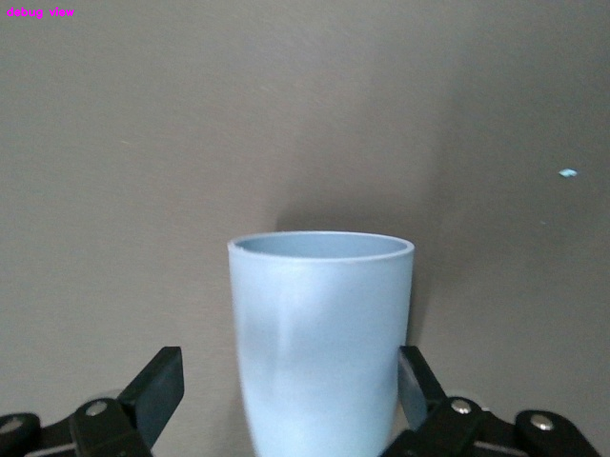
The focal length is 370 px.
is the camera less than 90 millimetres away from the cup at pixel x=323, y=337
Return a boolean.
False

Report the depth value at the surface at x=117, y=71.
About 202 millimetres.

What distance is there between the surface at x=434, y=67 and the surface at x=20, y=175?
About 235 millimetres.

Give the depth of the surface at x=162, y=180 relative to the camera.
About 201 millimetres.

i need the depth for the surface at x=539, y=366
About 187 millimetres.

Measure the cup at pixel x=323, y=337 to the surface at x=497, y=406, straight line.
About 117 millimetres.

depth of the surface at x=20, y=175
About 207 millimetres.

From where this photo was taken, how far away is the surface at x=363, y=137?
About 193 millimetres.

